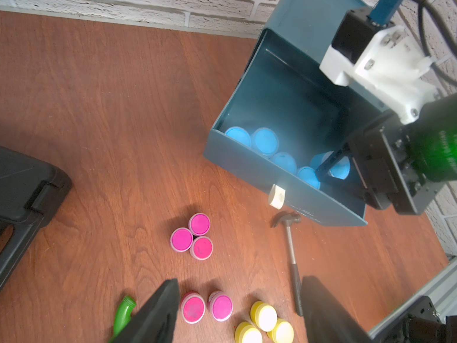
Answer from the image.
Is the black case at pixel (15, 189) less than 60 cm from the gripper's fingertips? Reply YES or NO.
YES.
